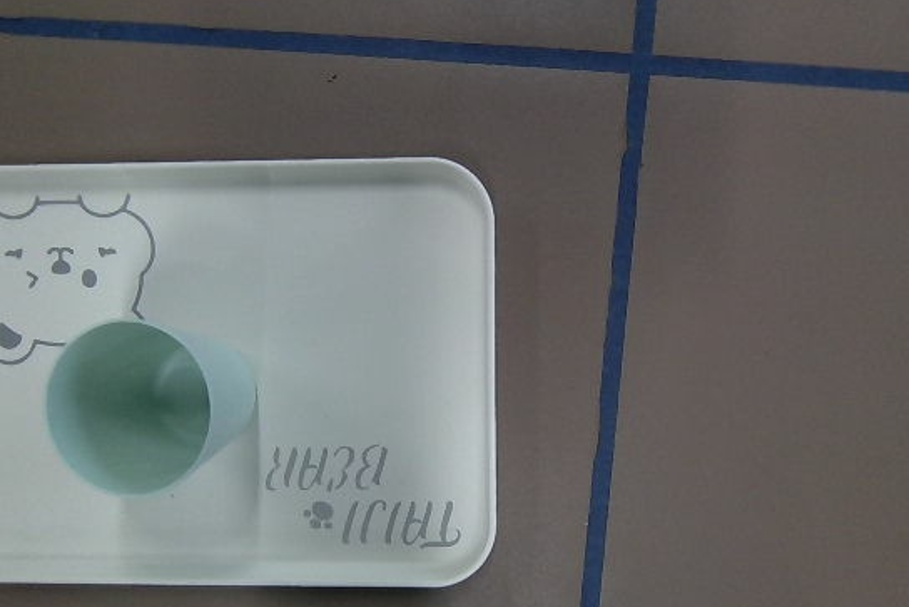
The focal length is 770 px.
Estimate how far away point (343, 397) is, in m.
0.410
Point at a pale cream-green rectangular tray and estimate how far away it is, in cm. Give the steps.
Pixel: (380, 311)
Edge pixels: (221, 163), (221, 584)
Apparent span = 584 - 163 = 421 px
Actual span: about 22.3 cm
Distance from the camera = focal length * actual span / apparent span = 770 * 22.3 / 421 = 40.8 cm
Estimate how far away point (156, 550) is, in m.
0.419
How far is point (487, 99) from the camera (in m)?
0.399
